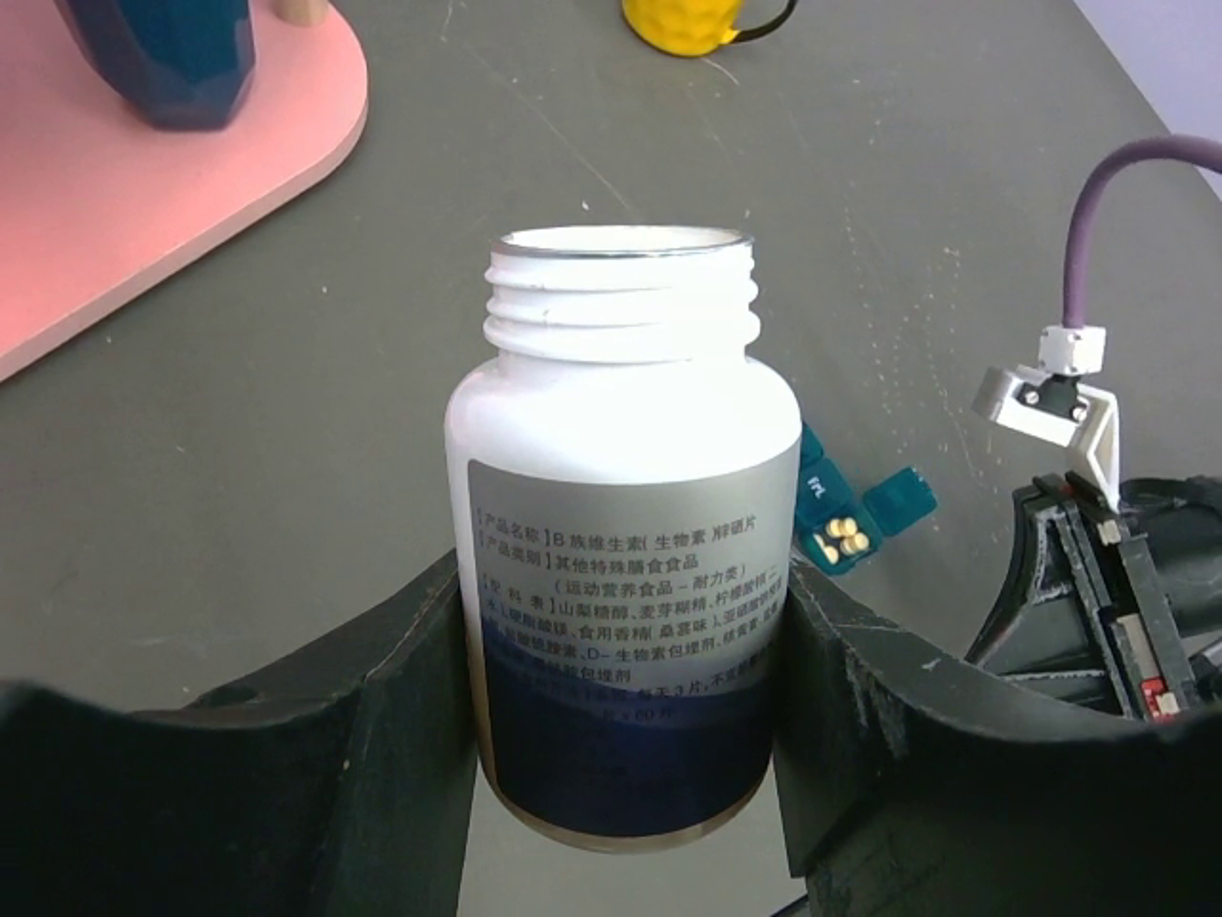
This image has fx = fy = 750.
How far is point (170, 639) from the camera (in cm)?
32.7
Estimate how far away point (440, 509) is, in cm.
37.9
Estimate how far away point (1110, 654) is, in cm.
31.7
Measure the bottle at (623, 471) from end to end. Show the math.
Physical size: about 8.9 cm
Edge pixels: (623, 228), (623, 851)
Apparent size = 851 - 228 = 623 px
